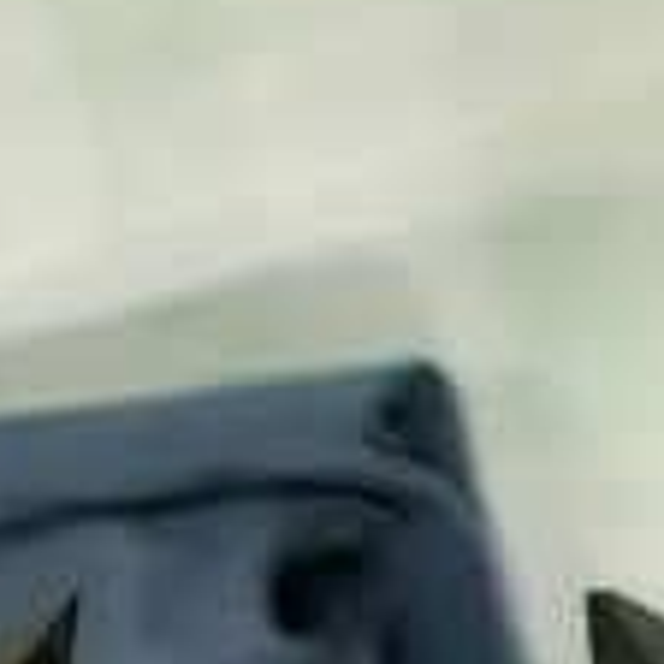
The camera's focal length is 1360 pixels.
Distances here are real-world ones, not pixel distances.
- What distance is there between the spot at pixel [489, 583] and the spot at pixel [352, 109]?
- 88 mm.
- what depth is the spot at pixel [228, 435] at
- 266 mm.
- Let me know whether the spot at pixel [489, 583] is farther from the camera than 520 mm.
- No.
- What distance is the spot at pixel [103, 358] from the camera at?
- 281 mm.
